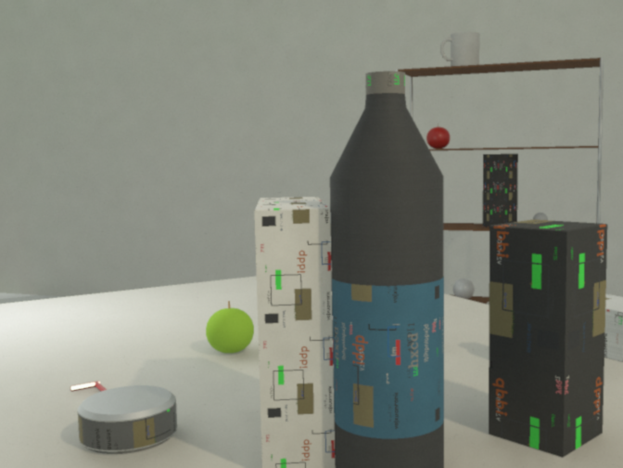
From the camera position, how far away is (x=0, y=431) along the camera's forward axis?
67.7 cm

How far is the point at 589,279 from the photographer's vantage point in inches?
23.06

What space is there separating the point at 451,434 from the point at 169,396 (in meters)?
0.256

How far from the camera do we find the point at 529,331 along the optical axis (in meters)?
0.588

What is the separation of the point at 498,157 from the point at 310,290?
156.2 cm

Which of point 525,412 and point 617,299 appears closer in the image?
point 525,412

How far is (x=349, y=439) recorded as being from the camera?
0.543 meters

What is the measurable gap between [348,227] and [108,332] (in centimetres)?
63.1

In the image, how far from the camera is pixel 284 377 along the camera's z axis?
55.8cm

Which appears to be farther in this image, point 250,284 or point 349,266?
point 250,284

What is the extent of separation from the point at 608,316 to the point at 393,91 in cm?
47.7

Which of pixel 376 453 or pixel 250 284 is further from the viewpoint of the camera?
pixel 250 284

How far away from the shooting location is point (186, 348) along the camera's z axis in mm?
948

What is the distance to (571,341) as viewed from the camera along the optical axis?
572 mm

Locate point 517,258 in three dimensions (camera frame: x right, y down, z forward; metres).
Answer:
(0.173, 0.021, 0.591)

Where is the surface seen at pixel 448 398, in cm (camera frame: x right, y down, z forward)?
(14.0, 16.9, 72.5)

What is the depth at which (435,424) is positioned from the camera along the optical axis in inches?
21.28
